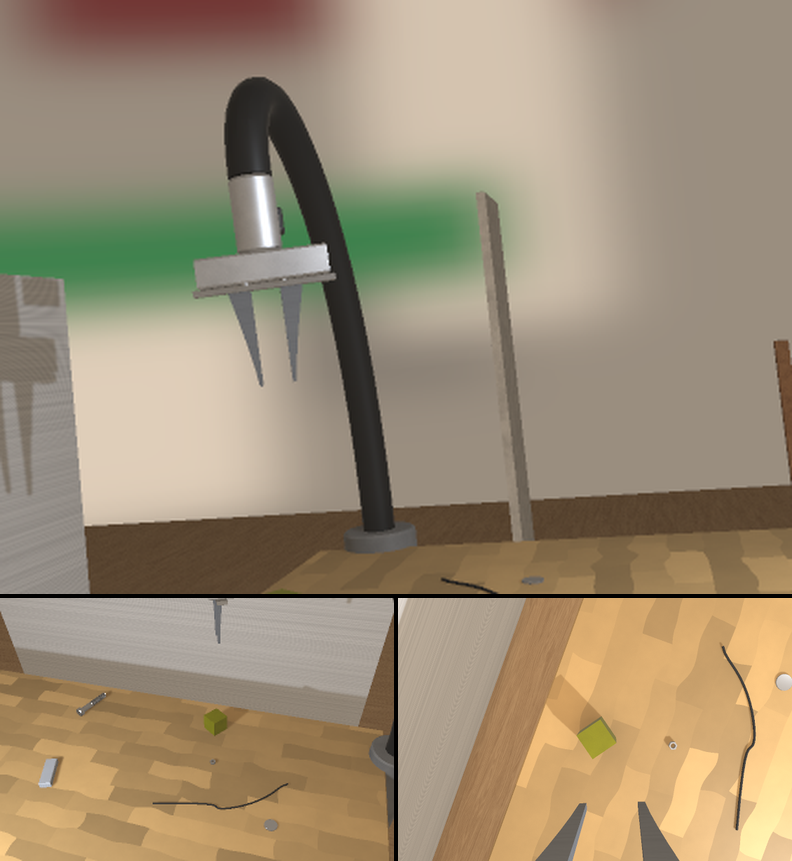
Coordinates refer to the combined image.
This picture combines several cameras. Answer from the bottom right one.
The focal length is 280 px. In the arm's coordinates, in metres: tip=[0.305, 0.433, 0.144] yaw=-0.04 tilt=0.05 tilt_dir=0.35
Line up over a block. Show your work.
Block: pixel (596, 737)
Where the gripper would land: (612, 732)
Gap right in the image: about -0.019 m
Gap up in the image: about -0.001 m
Image right, in the arm's axes = (cos(yaw), sin(yaw)) = (cos(-0.04), sin(-0.04)) = (0.999, -0.040)
Image up, in the arm's axes = (-sin(yaw), cos(yaw)) = (0.040, 0.999)
Move = gap right * image right + gap up * image up = -0.019 * (0.999, -0.040) + (-0.001) * (0.040, 0.999) = (-0.019, 0.000) m
Goal = tip + move = (0.305, 0.433) + (-0.019, 0.000) = (0.286, 0.433) m
Length of the move = sqrt((-0.019)^2 + 0.000^2) = 0.019 m
Lined up to begin with (within 0.02 m)? 0.019 < 0.02, so yes
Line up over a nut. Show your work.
Nut: pixel (675, 746)
Where the gripper would land: (612, 732)
Gap right in the image: about 0.080 m
Gap up in the image: about -0.022 m
Image right, in the arm's axes = (cos(yaw), sin(yaw)) = (cos(-0.04), sin(-0.04)) = (0.999, -0.040)
Image up, in the arm's axes = (-sin(yaw), cos(yaw)) = (0.040, 0.999)
Move = gap right * image right + gap up * image up = 0.080 * (0.999, -0.040) + (-0.022) * (0.040, 0.999) = (0.079, -0.025) m
Goal = tip + move = (0.305, 0.433) + (0.079, -0.025) = (0.384, 0.408) m
Length of the move = sqrt(0.079^2 + (-0.025)^2) = 0.083 m
Lined up to begin with (within 0.02 m)? 0.083 >= 0.02, so no
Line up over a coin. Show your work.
Coin: pixel (783, 681)
Where the gripper would land: (612, 732)
Gap right in the image: about 0.227 m
Gap up in the image: about 0.057 m
Image right, in the arm's axes = (cos(yaw), sin(yaw)) = (cos(-0.04), sin(-0.04)) = (0.999, -0.040)
Image up, in the arm's axes = (-sin(yaw), cos(yaw)) = (0.040, 0.999)
Move = gap right * image right + gap up * image up = 0.227 * (0.999, -0.040) + 0.057 * (0.040, 0.999) = (0.229, 0.048) m
Goal = tip + move = (0.305, 0.433) + (0.229, 0.048) = (0.534, 0.481) m
Length of the move = sqrt(0.229^2 + 0.048^2) = 0.234 m
Lined up to begin with (within 0.02 m)? 0.234 >= 0.02, so no
